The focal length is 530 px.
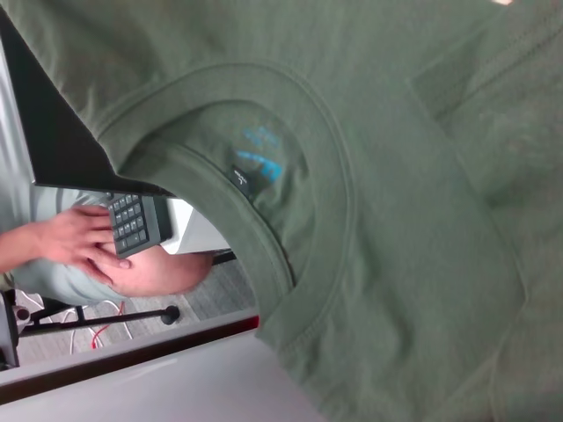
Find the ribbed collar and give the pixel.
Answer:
(325, 176)

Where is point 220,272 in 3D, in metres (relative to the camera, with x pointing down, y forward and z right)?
(0.171, 1.546, -0.193)

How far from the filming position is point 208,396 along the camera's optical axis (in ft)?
1.642

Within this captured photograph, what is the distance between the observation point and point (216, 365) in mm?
546

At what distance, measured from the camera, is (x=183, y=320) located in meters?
1.680

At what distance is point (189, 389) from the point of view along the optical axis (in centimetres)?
51.3

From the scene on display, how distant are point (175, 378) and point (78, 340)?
180.8cm

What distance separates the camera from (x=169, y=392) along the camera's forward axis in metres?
0.508

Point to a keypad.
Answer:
[135,221]

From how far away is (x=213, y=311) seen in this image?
1.575m

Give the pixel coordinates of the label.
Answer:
(260, 163)

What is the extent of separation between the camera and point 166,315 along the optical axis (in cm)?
167.3

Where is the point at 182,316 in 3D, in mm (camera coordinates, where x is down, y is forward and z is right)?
(327, 1684, -329)

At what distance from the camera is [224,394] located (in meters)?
0.507
